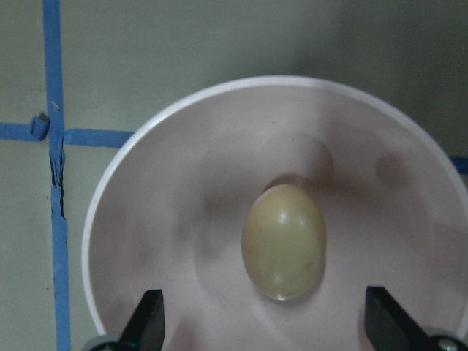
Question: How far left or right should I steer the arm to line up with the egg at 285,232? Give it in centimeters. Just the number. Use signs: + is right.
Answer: 1.1

